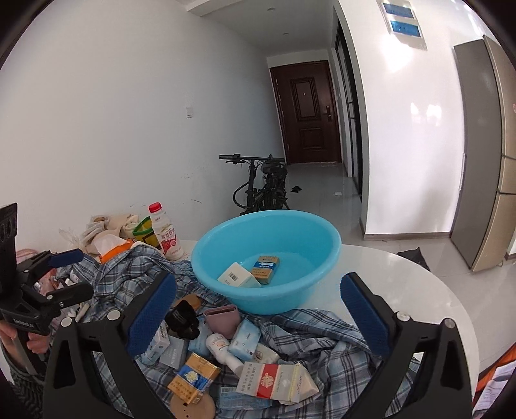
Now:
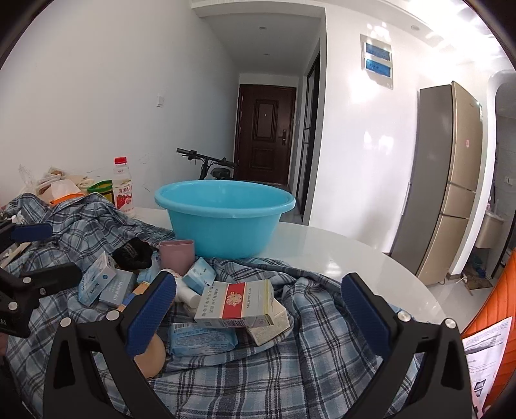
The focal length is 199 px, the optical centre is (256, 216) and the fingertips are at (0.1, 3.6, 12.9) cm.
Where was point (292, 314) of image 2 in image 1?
[323, 381]
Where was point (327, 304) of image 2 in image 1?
[360, 369]
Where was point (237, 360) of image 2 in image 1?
[270, 416]
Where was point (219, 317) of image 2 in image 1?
[254, 395]
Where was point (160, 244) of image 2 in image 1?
[205, 312]
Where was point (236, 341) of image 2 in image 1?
[270, 403]
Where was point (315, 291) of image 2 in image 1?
[352, 352]
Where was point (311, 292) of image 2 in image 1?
[348, 353]
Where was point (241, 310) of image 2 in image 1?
[271, 392]
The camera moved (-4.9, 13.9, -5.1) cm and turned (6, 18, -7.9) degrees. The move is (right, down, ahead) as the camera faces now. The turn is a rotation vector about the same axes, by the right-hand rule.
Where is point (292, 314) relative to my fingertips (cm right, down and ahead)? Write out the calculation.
Match in image 1: (323, 381)
Lens distortion: too large to triangulate
Depth ≈ 24.5 cm
Right of the camera ≈ 4.8 cm
Down from the camera ≈ 13.4 cm
Offset = (right, down, depth) - fingertips = (4.8, 13.4, 24.5) - (0.1, 3.6, 12.9) = (4.7, 9.8, 11.6) cm
Between the fingers? no
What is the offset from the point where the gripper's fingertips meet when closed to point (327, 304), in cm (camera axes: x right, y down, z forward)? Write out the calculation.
Match in image 1: (360, 369)
Lens distortion: too large to triangulate
Depth ≈ 26.1 cm
Right of the camera ≈ 10.5 cm
Down from the camera ≈ 13.1 cm
Offset = (right, down, depth) - fingertips = (10.5, 13.1, 26.1) - (0.1, 3.6, 12.9) = (10.4, 9.5, 13.2) cm
Between the fingers? no
